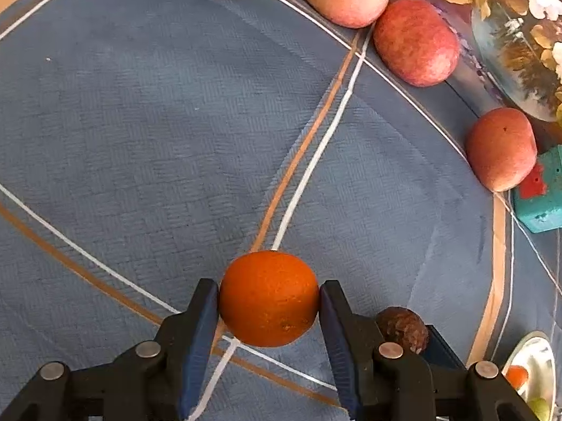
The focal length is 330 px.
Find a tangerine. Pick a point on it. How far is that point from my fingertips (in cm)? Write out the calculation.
Where the fingertips would meet: at (263, 285), depth ≈ 13.1 cm
Tangerine: at (269, 291), depth ≈ 10.9 cm
Forward = object depth - fingertip depth = 10.9 - 13.1 = -2.2 cm
Right of the fingertips ≈ 0.2 cm
Down from the fingertips ≈ -0.4 cm
Total distance = √(forward² + right² + down²) = √((-2.2)² + 0.2² + (-0.4)²) = 2.2 cm
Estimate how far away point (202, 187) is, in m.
0.153
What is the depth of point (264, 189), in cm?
16.7
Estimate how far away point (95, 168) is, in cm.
13.4
